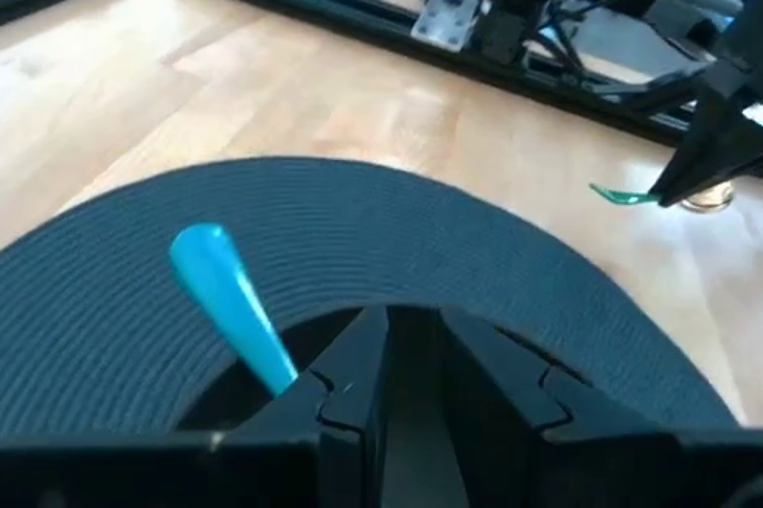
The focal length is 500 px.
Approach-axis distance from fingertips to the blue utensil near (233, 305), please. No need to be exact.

About 2 cm

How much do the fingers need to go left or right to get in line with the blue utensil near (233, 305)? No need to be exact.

Left by 4 cm

